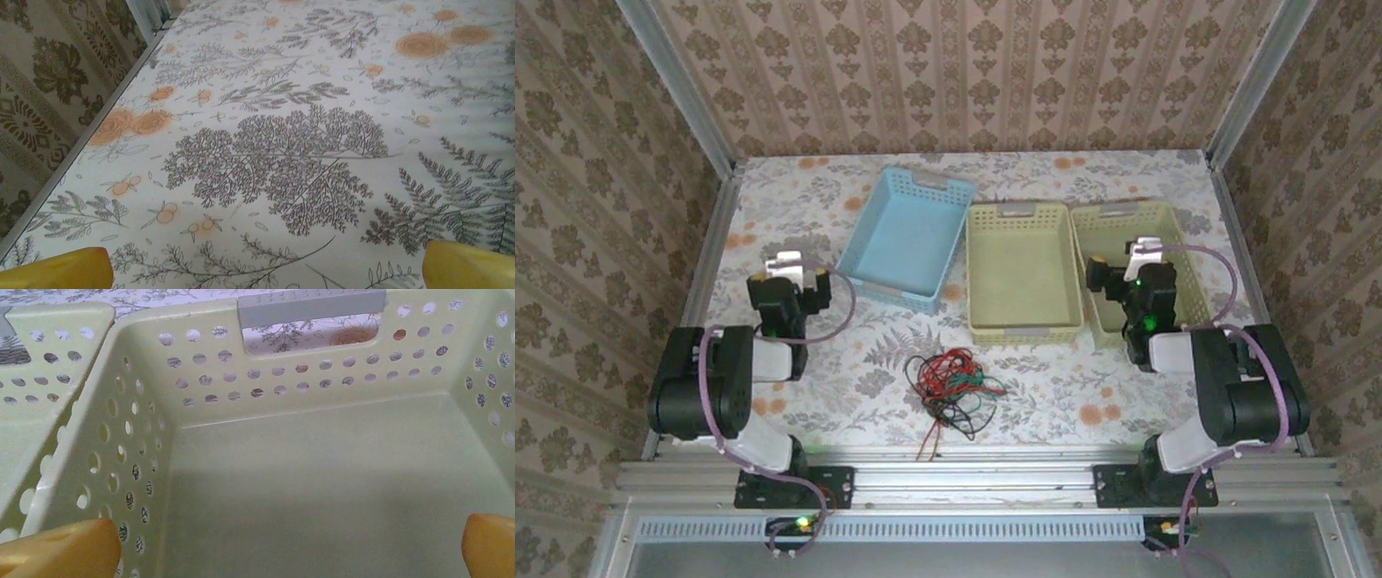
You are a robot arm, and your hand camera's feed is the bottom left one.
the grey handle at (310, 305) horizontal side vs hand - right
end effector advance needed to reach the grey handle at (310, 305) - 11.8 centimetres
